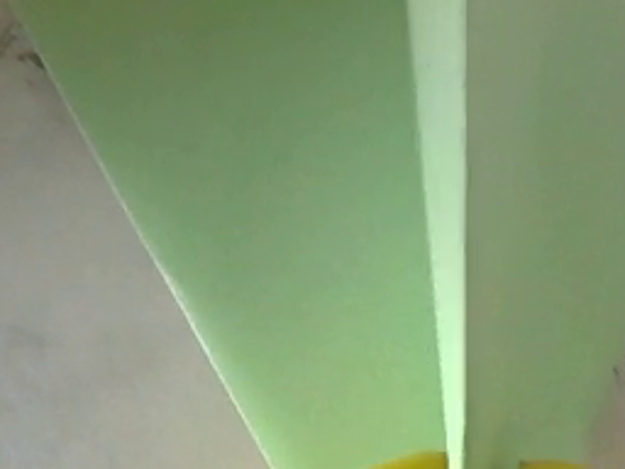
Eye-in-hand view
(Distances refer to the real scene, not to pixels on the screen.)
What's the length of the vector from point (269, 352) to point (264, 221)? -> 1.4 centimetres
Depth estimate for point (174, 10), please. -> 10.9 centimetres
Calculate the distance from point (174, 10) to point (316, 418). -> 4.7 centimetres
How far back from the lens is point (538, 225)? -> 10.1 centimetres
